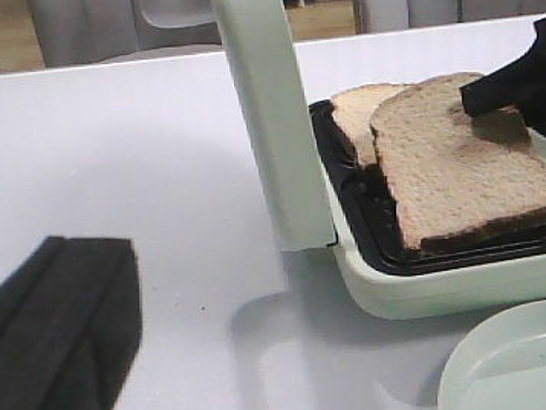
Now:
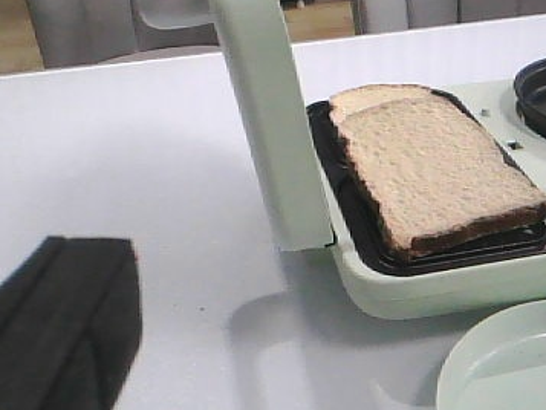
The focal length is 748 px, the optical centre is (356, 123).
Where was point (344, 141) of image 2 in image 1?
[347, 140]
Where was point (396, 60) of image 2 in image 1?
[398, 59]
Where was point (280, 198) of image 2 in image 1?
[282, 197]
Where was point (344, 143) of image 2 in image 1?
[347, 142]
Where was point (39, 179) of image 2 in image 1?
[39, 178]
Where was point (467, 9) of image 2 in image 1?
[467, 9]
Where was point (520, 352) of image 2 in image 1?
[522, 352]
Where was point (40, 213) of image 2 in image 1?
[40, 213]
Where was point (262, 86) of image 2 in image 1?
[264, 85]
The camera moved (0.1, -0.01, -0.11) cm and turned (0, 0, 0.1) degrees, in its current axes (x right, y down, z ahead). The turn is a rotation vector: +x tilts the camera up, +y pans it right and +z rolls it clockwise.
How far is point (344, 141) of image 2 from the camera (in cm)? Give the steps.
Same point in image 1: (347, 140)
Lens distortion: small
Corrected for the turn = (347, 140) rotated by (0, 0, -0.1) degrees = (347, 140)
Shift in x = 347 - 344 = 3 px, too small to triangulate
Depth by eye ≈ 52.2 cm
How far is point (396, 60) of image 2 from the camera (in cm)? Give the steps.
Same point in image 1: (398, 59)
Lens distortion: small
Corrected for the turn = (398, 59) rotated by (0, 0, -0.1) degrees = (398, 59)
Shift in x = 398 - 396 = 2 px, too small to triangulate
Depth by eye ≈ 89.1 cm
